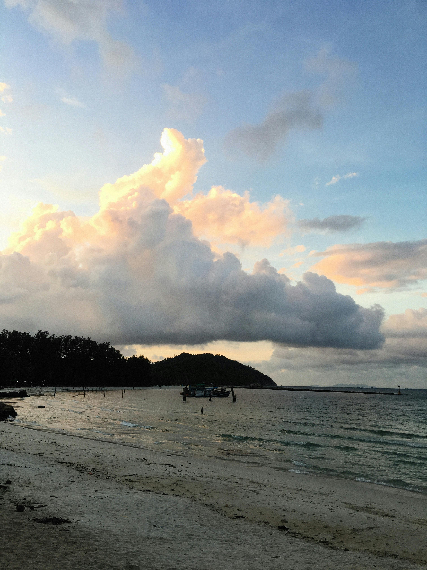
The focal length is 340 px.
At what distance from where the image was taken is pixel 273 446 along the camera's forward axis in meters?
28.4

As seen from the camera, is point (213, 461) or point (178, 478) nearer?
point (178, 478)

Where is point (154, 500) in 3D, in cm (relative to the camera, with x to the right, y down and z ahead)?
(-180, 657, 1044)

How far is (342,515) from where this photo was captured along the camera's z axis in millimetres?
11680

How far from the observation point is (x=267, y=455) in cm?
2447

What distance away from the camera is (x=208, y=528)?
8.44 meters

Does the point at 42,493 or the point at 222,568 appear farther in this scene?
the point at 42,493

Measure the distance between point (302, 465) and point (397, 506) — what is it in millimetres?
8498

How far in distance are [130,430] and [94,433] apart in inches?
181

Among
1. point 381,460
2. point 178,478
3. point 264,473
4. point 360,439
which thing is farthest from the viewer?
point 360,439

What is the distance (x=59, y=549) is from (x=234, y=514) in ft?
18.2

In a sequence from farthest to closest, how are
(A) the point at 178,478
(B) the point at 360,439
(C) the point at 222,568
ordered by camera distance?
(B) the point at 360,439
(A) the point at 178,478
(C) the point at 222,568

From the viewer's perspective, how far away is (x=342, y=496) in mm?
14992

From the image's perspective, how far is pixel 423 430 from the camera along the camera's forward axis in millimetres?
45469

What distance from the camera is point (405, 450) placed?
29281mm

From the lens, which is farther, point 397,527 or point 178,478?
point 178,478

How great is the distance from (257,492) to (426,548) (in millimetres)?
5703

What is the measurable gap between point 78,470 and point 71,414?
3741 centimetres

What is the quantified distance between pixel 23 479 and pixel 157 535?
6049 mm

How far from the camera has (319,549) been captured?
7926 mm

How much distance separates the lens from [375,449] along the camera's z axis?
2911 centimetres

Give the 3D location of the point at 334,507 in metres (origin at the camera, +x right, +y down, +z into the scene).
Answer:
(4.49, 8.24, 12.67)

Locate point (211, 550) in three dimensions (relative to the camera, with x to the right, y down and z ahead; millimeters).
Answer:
(-33, 5438, 7012)
